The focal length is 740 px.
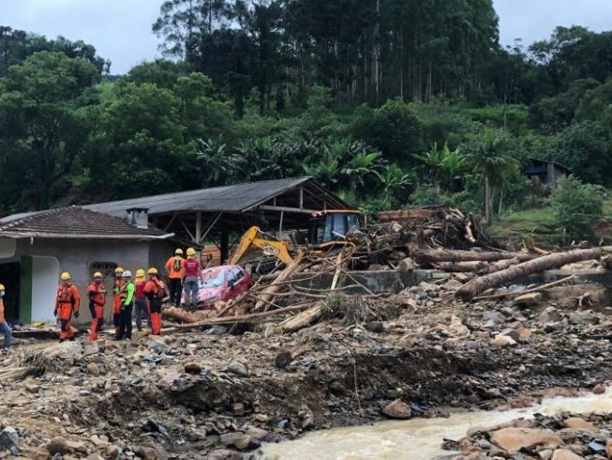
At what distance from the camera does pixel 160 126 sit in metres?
43.6

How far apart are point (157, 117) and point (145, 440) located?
123ft

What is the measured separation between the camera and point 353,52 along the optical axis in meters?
69.5

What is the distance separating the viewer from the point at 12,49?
2838 inches

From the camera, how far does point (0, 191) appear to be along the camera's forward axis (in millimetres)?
47236

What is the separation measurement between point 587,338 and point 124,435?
9132 millimetres

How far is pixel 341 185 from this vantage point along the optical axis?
42.9m

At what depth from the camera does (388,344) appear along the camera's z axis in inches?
468

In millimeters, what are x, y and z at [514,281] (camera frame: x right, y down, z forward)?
(4506, 1102, 16126)

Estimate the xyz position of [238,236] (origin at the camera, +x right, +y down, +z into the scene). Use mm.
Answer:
(-2845, 257, 31315)

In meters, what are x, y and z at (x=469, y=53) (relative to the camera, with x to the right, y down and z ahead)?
(15.91, -17.15, 72.91)

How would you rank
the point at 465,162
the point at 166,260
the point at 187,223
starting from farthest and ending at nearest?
the point at 465,162, the point at 187,223, the point at 166,260

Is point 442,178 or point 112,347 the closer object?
point 112,347

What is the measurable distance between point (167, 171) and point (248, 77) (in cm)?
2129

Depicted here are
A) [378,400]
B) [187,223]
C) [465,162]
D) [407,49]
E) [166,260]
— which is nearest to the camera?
[378,400]

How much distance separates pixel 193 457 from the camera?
8.04m

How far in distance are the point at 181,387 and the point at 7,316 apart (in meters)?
12.7

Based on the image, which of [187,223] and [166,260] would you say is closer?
[166,260]

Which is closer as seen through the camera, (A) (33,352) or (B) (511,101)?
(A) (33,352)

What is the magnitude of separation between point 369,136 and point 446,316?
34594 millimetres

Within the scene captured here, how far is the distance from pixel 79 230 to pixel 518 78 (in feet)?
214

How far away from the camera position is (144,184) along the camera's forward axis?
4288 cm

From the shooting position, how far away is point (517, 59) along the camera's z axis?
76.8 meters
